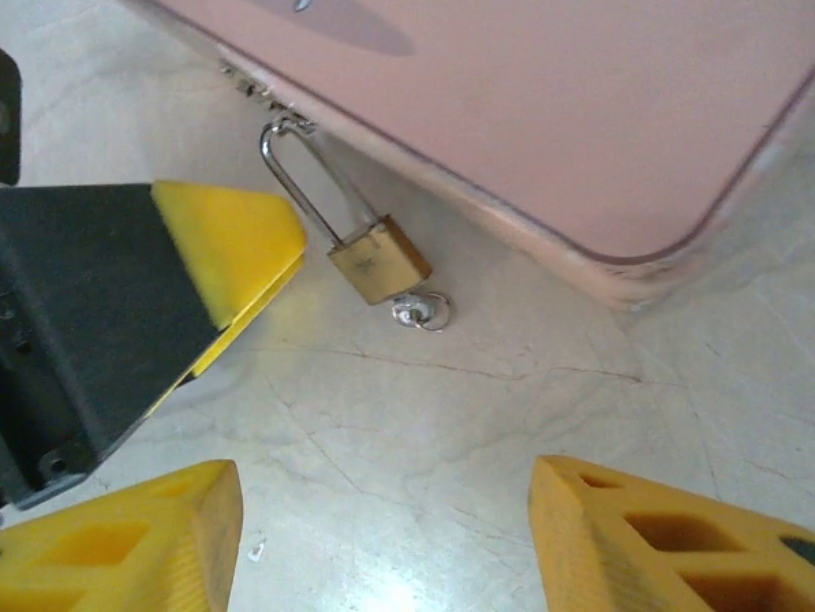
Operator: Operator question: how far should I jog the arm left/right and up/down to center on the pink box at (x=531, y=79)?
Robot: 3.1 centimetres right / 6.2 centimetres up.
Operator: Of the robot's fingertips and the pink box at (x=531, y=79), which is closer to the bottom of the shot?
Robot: The robot's fingertips.
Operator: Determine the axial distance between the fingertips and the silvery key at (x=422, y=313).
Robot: Around 10.9 centimetres.
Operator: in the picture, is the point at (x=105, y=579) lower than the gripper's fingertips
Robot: Yes.
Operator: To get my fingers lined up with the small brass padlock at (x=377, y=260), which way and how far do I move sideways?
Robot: 0.1 centimetres left.
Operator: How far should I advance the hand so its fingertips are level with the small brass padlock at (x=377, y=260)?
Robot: Around 10.2 centimetres.
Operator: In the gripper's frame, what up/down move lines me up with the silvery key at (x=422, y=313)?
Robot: 2.6 centimetres down.
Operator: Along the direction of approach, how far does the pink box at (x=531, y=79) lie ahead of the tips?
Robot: Around 5.0 centimetres.
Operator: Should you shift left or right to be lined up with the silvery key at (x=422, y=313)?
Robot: Right.
